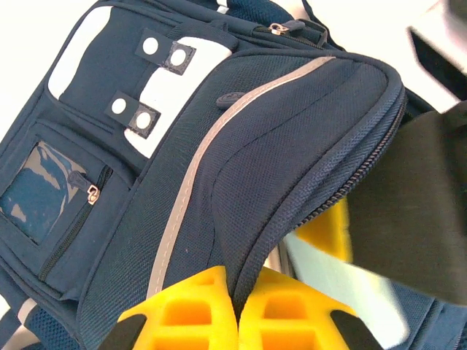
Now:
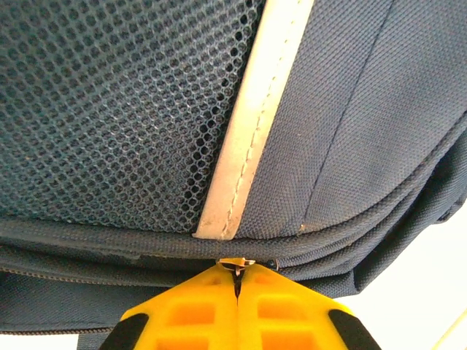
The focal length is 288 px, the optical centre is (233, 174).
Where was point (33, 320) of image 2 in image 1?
out of view
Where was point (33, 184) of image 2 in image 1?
out of view
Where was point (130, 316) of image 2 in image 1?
on the gripper
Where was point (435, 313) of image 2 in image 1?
out of view
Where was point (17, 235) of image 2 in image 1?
out of view
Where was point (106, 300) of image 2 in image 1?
out of view
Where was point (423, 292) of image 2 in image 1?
out of view
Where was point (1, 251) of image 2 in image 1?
out of view
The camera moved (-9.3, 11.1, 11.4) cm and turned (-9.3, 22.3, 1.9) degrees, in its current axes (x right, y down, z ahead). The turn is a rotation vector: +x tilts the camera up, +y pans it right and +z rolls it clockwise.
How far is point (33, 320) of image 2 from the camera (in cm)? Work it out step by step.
In image 1: out of view, so can't triangulate
Estimated depth ~ 9.4 cm
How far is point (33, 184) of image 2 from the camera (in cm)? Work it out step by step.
In image 1: out of view, so can't triangulate
Estimated depth ~ 6.6 cm
